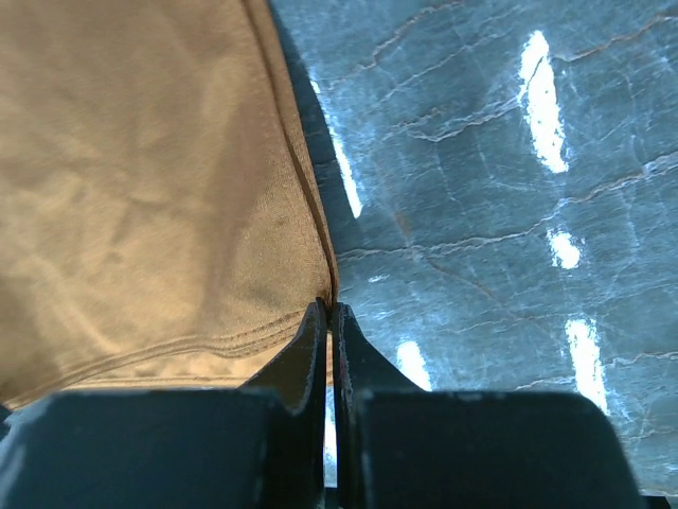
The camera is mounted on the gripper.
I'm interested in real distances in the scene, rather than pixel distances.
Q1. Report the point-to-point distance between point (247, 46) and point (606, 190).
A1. 11.9 cm

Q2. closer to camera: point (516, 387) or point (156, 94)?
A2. point (156, 94)

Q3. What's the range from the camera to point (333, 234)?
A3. 15.6 cm

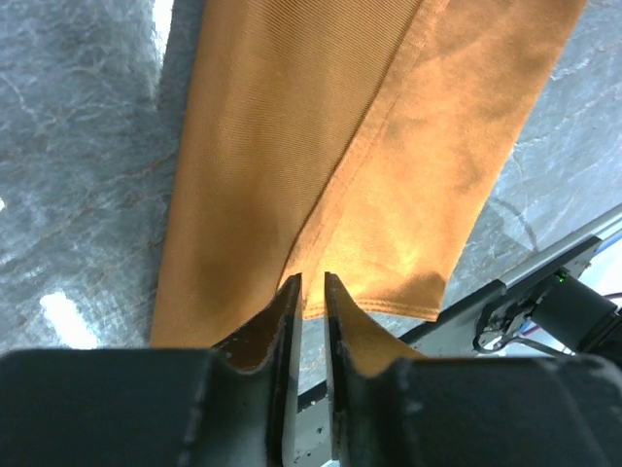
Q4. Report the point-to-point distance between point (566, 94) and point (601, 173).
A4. 15.7 cm

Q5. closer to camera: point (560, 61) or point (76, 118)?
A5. point (76, 118)

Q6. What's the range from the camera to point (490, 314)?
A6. 35.2 cm

